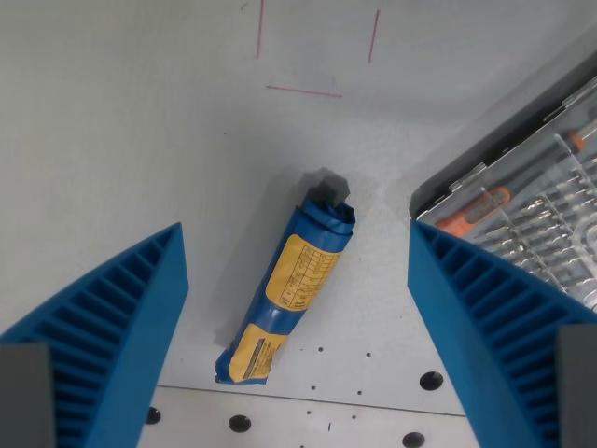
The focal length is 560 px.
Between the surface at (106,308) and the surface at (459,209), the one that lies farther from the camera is the surface at (459,209).
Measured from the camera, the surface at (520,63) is 32.8cm away.
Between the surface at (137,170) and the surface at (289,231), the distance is 10.2cm.
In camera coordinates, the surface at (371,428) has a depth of 45.4cm.
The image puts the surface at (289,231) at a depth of 35.3cm.
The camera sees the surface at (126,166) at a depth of 35.2cm.
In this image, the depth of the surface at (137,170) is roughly 35.4cm.
